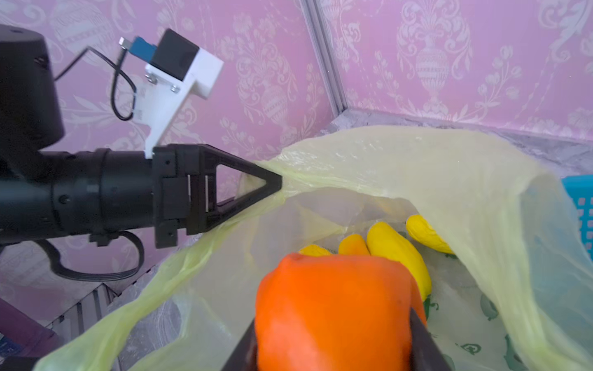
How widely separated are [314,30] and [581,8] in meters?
0.572

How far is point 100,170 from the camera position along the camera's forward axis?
0.692ft

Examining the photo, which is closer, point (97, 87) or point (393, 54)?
point (97, 87)

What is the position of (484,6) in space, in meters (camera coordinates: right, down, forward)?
(0.331, -0.296, 0.433)

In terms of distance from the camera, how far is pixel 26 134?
0.179 m

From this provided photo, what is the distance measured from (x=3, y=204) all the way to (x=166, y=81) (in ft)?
0.385

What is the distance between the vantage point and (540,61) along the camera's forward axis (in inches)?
16.32

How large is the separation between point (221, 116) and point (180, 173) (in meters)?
0.513

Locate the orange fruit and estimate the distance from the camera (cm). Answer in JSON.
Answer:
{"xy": [333, 353], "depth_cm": 7.1}

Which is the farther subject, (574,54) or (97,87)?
(97,87)

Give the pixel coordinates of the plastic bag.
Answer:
[490, 198]

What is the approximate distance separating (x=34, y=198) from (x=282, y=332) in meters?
0.199

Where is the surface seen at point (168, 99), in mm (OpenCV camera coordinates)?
(-97, -63, 225)

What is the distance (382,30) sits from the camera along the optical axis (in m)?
0.616

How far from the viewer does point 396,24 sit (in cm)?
58.1

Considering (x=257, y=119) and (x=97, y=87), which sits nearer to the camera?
(x=97, y=87)

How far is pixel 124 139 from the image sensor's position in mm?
592

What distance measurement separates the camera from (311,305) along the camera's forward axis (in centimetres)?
7.8

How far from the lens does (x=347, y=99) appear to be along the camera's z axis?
33.58 inches
